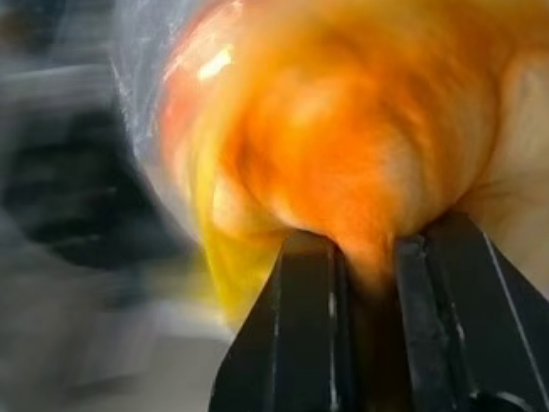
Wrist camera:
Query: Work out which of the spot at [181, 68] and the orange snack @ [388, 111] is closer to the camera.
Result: orange snack @ [388, 111]
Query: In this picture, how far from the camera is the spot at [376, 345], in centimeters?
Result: 7.7
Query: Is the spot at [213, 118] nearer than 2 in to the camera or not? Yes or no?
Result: no
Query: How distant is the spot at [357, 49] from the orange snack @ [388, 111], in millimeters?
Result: 10
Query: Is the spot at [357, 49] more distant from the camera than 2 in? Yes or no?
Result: yes
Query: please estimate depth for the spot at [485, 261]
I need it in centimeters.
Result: 7.2
